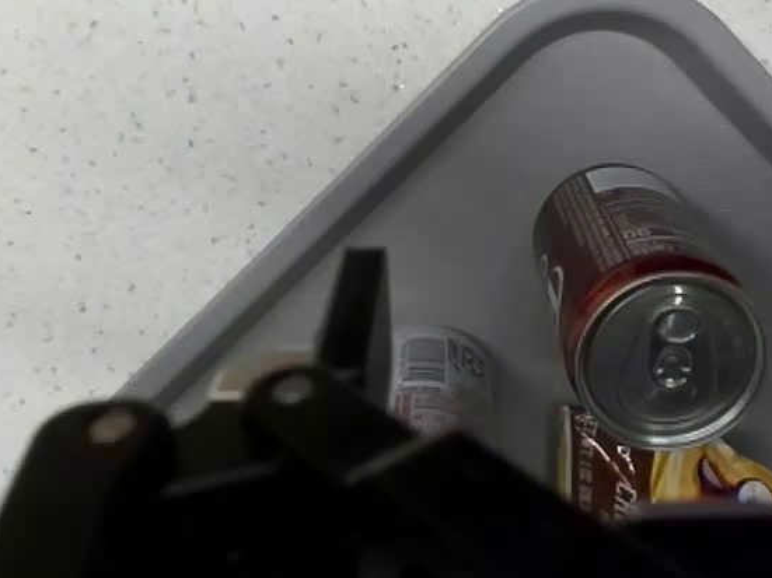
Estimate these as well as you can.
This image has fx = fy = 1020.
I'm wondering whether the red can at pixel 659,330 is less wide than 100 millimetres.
yep
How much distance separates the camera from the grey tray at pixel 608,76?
365 millimetres
